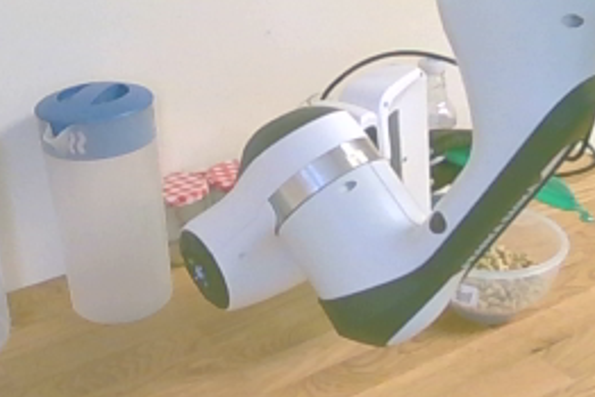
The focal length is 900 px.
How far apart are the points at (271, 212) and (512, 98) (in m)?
0.206
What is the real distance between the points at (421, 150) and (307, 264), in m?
0.220
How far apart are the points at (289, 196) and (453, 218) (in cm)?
12.3
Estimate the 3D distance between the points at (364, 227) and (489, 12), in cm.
18.5
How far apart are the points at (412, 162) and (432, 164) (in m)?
0.041
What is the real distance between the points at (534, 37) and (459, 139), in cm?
38.4
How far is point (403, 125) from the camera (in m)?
0.779
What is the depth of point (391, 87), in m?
0.756
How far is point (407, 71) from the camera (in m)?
0.780
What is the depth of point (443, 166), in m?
0.845
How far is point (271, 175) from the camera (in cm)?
63.7
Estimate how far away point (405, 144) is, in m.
0.788
